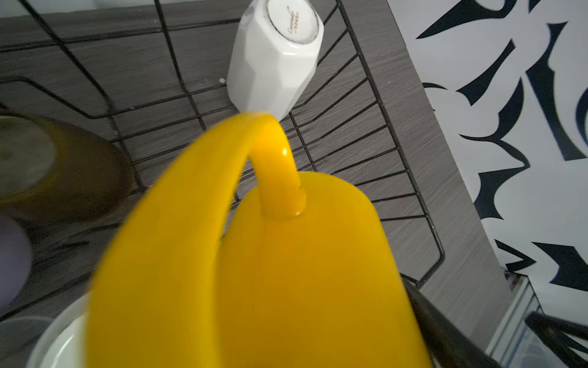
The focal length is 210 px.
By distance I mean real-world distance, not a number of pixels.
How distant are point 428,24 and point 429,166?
0.961 ft

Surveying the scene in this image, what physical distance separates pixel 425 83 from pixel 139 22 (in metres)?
0.56

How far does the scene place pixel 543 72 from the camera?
343 mm

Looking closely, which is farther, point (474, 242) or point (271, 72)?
point (474, 242)

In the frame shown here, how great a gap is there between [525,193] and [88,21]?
75.5 centimetres

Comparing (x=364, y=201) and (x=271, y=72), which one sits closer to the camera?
(x=364, y=201)

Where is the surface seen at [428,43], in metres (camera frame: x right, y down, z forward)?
(0.286, -0.278, 0.461)

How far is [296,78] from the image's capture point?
0.18m

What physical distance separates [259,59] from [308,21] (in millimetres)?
50

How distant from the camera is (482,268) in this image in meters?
0.43

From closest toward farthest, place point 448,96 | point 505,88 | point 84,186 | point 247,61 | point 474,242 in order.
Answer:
point 84,186 < point 247,61 < point 505,88 < point 474,242 < point 448,96

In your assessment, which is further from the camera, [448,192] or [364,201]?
[448,192]

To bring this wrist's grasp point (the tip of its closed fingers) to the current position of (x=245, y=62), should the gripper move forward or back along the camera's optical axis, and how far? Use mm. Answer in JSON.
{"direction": "forward", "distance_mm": 81}

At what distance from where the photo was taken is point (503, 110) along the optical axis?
403 millimetres

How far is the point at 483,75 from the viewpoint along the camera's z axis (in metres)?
0.41

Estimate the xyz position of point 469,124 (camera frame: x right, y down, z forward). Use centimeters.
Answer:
(37.6, -10.8, 45.8)

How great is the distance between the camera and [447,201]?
16.46 inches

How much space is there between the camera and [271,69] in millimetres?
170

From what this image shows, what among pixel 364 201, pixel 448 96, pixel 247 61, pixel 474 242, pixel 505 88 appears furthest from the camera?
pixel 448 96

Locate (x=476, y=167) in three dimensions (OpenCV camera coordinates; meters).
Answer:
(0.411, -0.018, 0.480)

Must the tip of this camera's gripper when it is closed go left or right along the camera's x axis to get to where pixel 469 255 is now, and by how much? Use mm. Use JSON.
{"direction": "right", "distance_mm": 347}

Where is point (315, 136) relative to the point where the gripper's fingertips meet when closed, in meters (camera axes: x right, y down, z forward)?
(0.022, -0.108, 0.221)

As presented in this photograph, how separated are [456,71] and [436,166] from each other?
0.20 metres

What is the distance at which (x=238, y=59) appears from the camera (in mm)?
185

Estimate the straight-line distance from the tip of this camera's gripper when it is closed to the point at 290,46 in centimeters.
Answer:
15.9

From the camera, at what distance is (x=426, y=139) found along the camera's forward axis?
42.1 centimetres

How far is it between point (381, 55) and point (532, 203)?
1.386 ft
